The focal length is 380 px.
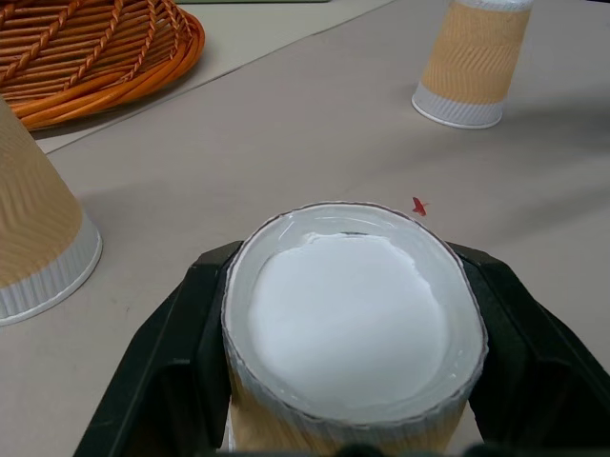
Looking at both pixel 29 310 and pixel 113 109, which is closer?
pixel 29 310

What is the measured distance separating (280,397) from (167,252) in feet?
0.488

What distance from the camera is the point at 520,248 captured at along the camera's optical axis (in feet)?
0.656

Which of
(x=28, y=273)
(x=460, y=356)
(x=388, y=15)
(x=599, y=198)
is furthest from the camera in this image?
(x=388, y=15)

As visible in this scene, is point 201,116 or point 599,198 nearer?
point 599,198

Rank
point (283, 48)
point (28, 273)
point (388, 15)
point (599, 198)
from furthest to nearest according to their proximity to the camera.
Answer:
point (388, 15) → point (283, 48) → point (599, 198) → point (28, 273)

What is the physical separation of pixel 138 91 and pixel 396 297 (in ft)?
0.886

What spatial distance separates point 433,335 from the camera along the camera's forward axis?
6.7 cm

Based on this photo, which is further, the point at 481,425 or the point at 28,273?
the point at 28,273

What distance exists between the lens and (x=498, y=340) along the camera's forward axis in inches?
2.54

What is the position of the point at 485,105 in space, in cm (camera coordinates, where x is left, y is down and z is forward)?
(-13.5, -9.4, 28.0)

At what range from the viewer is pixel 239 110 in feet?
0.961

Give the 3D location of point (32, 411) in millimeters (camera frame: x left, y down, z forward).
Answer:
(99, 66, 134)

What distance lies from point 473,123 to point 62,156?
294 millimetres

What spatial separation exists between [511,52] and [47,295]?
315 mm

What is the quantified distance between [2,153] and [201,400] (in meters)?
0.132

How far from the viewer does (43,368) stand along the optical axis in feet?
0.478

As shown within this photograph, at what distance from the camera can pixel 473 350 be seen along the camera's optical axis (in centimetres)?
6.3

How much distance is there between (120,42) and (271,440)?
300mm

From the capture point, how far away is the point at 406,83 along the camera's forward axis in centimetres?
34.4

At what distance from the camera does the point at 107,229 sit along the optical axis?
0.656 feet

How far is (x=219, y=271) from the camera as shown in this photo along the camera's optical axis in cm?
7.6

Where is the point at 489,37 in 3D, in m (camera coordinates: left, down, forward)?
(-0.124, -0.129, 0.249)
